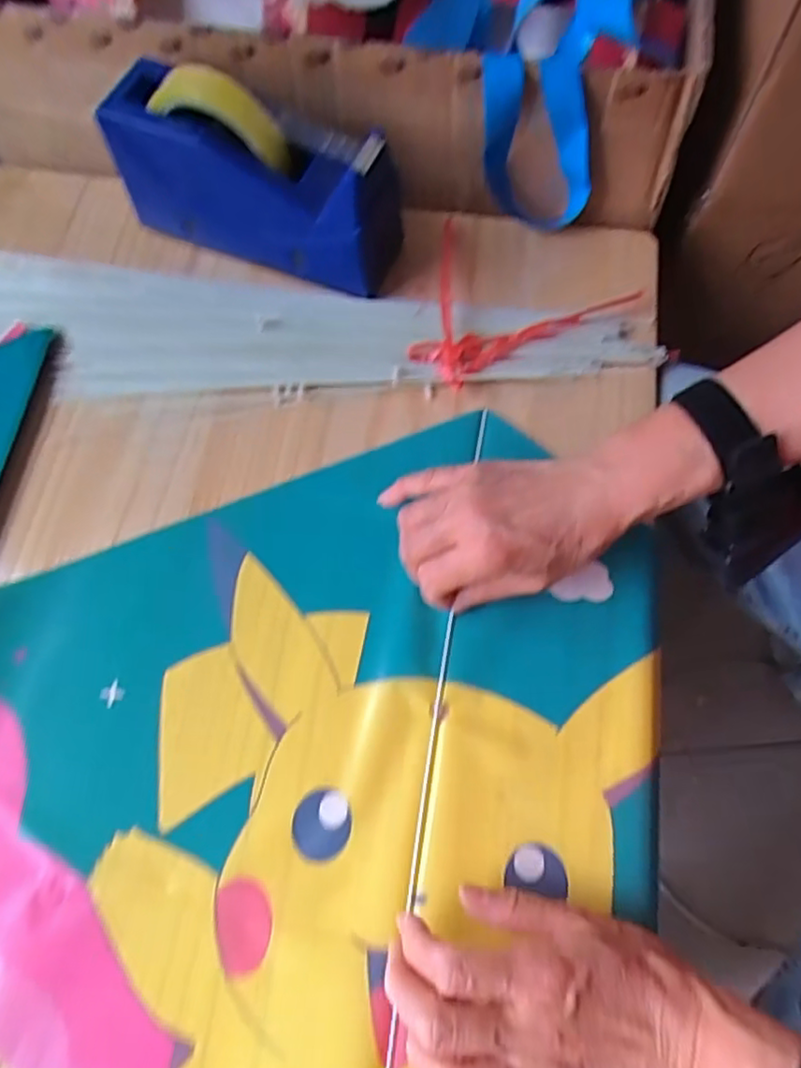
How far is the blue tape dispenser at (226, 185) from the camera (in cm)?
46.1
